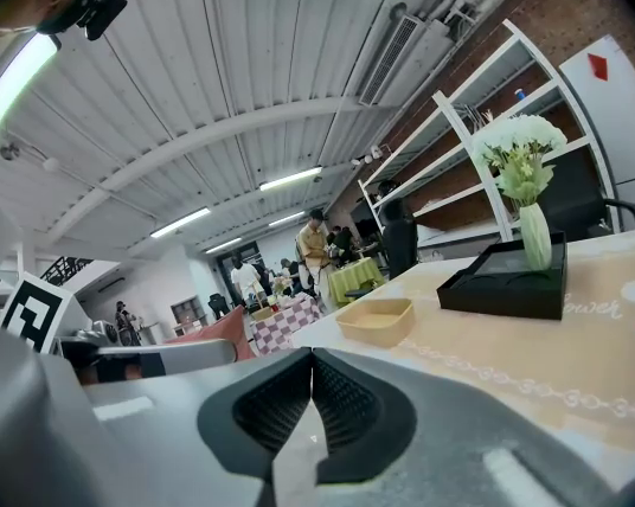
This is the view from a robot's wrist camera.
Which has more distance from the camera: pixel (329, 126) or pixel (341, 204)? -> Pixel (341, 204)
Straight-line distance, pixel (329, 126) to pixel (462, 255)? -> 2.90 m
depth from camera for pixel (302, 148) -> 3.02 m
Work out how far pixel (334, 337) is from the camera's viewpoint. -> 0.41 m
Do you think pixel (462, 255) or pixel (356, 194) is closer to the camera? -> Pixel (462, 255)
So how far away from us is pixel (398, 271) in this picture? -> 1.13 m
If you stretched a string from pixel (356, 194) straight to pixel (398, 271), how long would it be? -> 3.95 m
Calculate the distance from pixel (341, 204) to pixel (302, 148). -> 2.82 m
